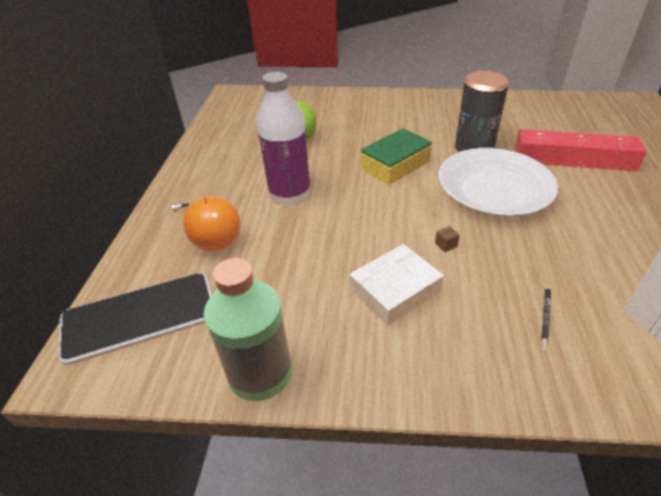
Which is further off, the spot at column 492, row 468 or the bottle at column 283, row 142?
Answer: the spot at column 492, row 468
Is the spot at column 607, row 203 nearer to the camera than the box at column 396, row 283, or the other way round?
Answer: the box at column 396, row 283
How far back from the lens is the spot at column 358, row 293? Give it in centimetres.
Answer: approx. 53.6 cm
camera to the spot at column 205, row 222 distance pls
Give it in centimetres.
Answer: approx. 57.0 cm
